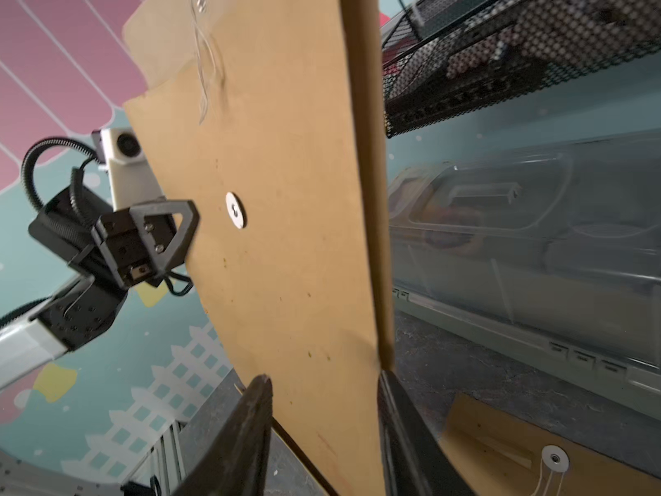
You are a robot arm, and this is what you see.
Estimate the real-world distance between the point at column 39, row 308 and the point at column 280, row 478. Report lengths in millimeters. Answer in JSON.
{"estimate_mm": 427}
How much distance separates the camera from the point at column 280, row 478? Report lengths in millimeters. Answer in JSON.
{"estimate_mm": 482}
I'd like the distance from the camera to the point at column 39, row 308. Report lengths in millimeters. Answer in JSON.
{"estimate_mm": 310}
